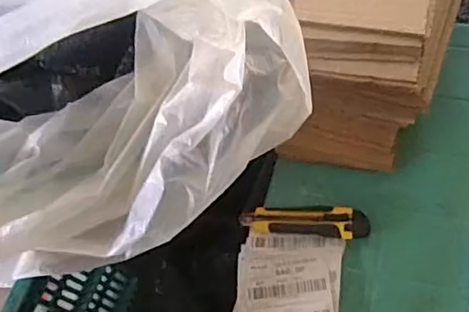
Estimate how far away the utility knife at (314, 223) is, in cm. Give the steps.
Edges: (243, 216), (371, 227)
Actual span across the line of sight ≈ 16.1 cm
Apparent span = √((371 − 243)² + (227 − 216)²) = 128 px
Focal length ≈ 560 px
Depth = focal length × actual span ÷ apparent span = 560 × 16.1 ÷ 128 = 70.4 cm
